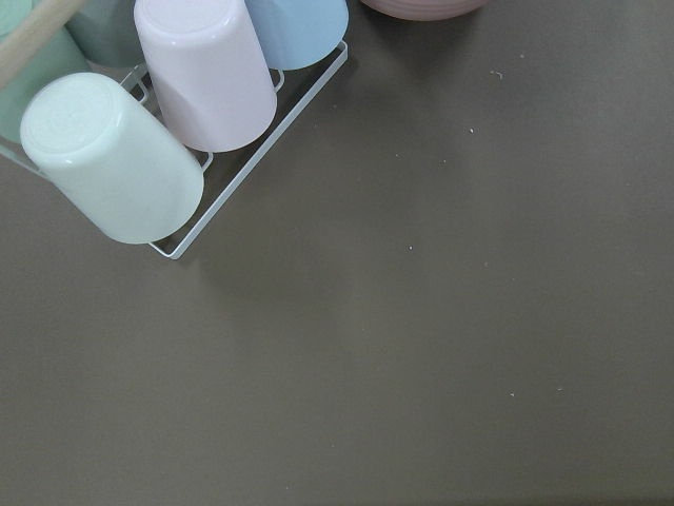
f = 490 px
Give the 3D distance separating point [359, 64] and point [576, 263].
Options: 15.5 centimetres | 10.2 centimetres | 6.7 centimetres | 23.5 centimetres
23.5 centimetres
Give the 3D distance separating point [304, 22] and point [363, 222].
Options: 8.3 centimetres | 15.3 centimetres
15.3 centimetres
Give the 3D distance separating point [587, 364] and point [361, 233].
Options: 19.5 centimetres | 41.5 centimetres | 88.4 centimetres
19.5 centimetres
Range to point [359, 64]?
Options: 40.6 centimetres | 26.2 centimetres
40.6 centimetres
What's the depth to point [304, 22]?
Options: 55.0 centimetres | 29.0 centimetres
29.0 centimetres
What's the z-distance of point [363, 222] from the camera?
Options: 19.6 centimetres | 5.1 centimetres | 10.0 centimetres | 38.6 centimetres
38.6 centimetres
